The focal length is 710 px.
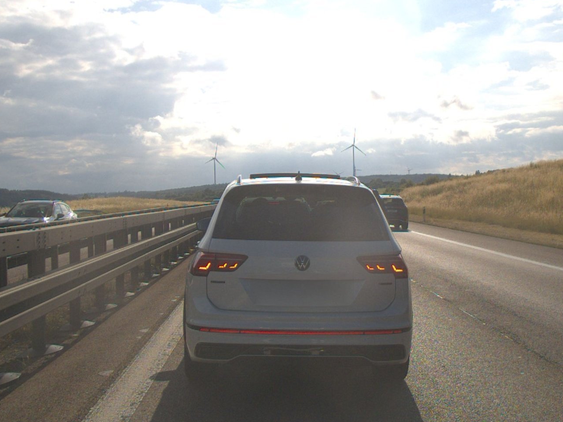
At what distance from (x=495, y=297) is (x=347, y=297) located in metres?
6.50

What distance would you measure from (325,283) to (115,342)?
3.16 meters

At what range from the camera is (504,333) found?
7925mm

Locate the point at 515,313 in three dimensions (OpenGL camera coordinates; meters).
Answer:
(3.07, -1.28, -9.32)

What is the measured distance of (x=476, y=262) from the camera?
1664 centimetres

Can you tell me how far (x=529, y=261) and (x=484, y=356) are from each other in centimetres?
1120

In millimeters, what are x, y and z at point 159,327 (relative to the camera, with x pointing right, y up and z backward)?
(-1413, -1282, -8206)

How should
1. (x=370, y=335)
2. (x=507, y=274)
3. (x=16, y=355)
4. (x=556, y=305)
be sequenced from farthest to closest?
(x=507, y=274) > (x=556, y=305) > (x=16, y=355) > (x=370, y=335)

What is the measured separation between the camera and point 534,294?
1117 cm

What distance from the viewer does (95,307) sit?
10.5 meters

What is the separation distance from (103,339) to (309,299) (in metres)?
3.26

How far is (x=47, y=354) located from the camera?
7.30m

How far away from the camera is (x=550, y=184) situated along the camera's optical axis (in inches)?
2183

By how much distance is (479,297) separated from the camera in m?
10.8

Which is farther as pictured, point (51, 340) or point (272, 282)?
point (51, 340)

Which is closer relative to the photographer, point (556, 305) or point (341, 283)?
point (341, 283)

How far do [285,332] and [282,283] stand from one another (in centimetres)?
33

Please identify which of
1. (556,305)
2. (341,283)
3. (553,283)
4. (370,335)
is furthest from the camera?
(553,283)

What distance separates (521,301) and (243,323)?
6.61 meters

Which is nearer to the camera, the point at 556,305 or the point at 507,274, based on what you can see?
the point at 556,305

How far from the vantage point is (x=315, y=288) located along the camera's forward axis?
5041mm

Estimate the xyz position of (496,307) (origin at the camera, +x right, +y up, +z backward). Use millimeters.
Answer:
(2984, -1281, -9855)

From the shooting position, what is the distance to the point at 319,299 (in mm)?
5298
